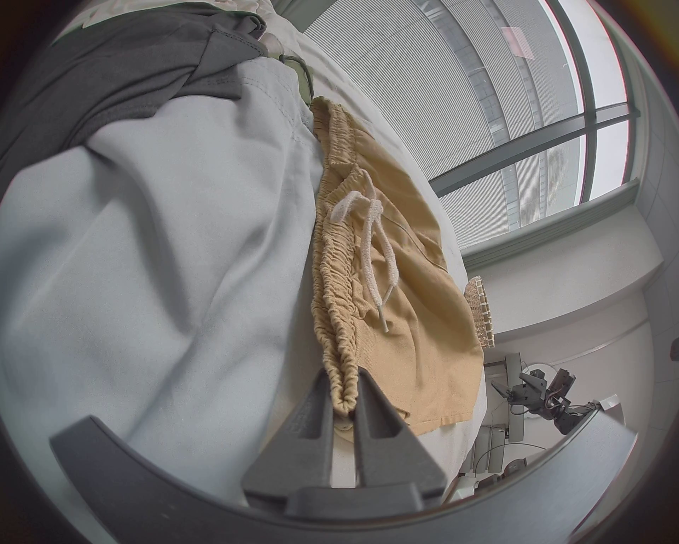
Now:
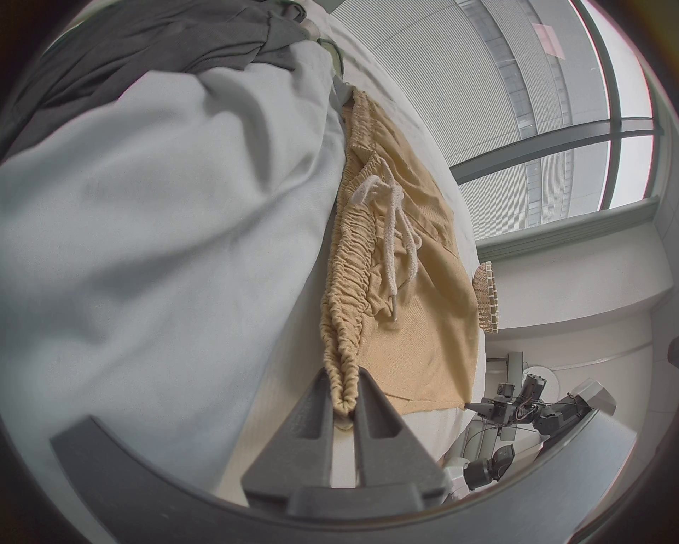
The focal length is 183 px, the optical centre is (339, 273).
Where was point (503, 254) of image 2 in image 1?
[489, 260]
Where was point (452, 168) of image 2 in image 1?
[431, 181]
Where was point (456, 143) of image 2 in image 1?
[432, 157]
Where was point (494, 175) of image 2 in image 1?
[472, 184]
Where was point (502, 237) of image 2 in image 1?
[485, 243]
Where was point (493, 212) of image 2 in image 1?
[474, 220]
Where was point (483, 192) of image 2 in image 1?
[463, 201]
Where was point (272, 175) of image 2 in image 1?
[190, 307]
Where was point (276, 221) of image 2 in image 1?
[214, 366]
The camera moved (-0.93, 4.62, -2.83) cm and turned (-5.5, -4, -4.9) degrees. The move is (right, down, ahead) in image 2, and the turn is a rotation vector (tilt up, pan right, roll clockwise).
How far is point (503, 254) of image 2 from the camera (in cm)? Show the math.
Same point in image 1: (489, 260)
Lens distortion: too large to triangulate
Depth by eye ≈ 153.5 cm
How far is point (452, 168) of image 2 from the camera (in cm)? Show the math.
Same point in image 1: (431, 181)
Lens distortion: too large to triangulate
Depth by eye ≈ 117.1 cm
